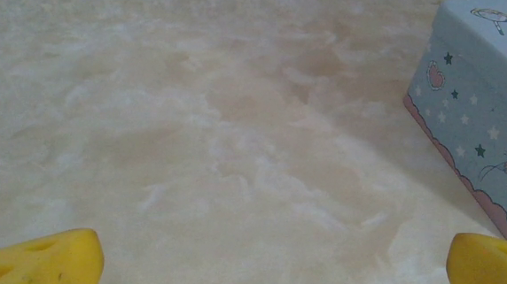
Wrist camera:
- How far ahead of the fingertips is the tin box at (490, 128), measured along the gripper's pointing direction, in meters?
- 0.089 m
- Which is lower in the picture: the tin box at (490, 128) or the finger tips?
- the finger tips
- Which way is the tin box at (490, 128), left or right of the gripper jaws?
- right
